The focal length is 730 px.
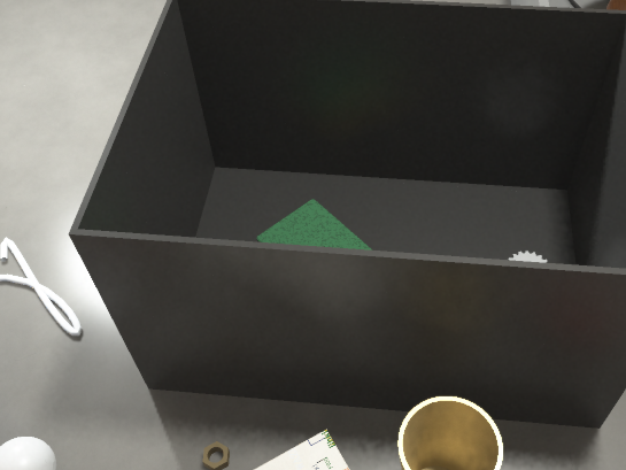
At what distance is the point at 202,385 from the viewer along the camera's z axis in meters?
0.62

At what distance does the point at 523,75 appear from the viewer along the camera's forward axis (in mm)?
631

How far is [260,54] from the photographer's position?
2.139ft

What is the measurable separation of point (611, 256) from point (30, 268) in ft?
1.75

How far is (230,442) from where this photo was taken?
60.2 cm

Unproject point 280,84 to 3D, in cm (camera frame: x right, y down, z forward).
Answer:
(-3.0, -14.0, 67.7)

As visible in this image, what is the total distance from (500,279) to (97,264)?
260 millimetres

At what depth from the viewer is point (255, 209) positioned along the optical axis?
74.5 centimetres

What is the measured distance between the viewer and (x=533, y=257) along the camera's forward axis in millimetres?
677

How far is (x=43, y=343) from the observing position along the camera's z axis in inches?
26.29

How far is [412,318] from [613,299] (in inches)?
5.06

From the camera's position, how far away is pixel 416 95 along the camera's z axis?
66.6 cm

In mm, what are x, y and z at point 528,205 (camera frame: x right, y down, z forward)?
(220, -30, 731)
